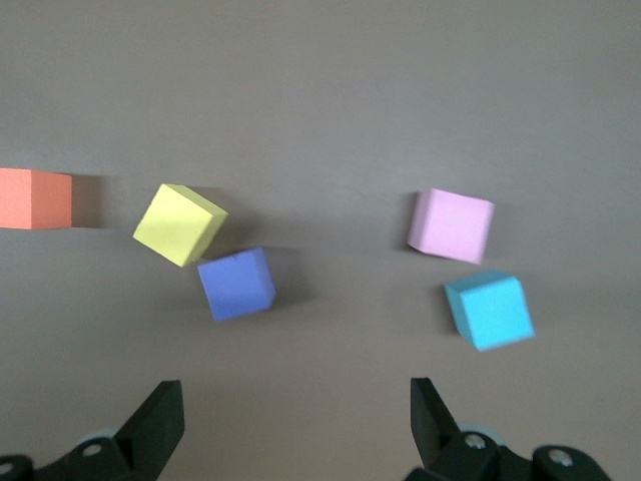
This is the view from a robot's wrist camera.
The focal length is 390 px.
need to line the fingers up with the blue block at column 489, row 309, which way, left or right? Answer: Right
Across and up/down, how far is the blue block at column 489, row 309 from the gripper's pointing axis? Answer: Right: 0.180 m, then down: 0.033 m
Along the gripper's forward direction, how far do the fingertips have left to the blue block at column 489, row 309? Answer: 0.219 m
